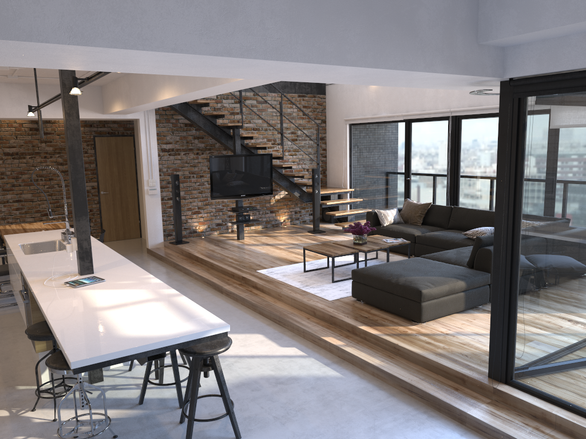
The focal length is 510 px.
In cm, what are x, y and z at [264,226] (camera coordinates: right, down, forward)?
(-57, -2, 1022)

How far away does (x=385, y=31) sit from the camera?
8.45ft

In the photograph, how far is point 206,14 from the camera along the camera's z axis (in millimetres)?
2056

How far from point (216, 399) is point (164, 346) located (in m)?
1.39

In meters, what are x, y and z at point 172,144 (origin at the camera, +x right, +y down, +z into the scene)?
(-2.13, -1.47, 8.98)

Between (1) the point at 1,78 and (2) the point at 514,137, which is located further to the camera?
(1) the point at 1,78

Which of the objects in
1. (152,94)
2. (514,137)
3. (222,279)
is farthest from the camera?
(222,279)

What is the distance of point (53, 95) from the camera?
786cm

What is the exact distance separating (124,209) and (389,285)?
23.2 ft

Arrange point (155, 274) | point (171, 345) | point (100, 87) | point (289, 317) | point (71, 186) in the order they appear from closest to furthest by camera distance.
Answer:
point (171, 345), point (71, 186), point (289, 317), point (155, 274), point (100, 87)

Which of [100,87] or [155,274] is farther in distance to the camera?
[100,87]

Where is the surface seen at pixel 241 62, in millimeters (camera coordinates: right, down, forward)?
(-230, -740, 2278)

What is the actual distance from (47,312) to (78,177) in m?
1.20

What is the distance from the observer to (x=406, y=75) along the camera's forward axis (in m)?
2.89

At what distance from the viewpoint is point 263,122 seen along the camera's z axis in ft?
28.9

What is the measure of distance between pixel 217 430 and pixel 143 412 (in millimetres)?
613

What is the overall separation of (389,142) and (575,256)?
651cm

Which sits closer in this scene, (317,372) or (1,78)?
(317,372)

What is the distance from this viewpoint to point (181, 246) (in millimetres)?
8639

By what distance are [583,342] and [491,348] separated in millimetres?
647

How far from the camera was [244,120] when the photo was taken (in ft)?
31.8

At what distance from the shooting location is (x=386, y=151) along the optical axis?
9403 millimetres

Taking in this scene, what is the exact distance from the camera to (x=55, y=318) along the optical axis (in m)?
2.98
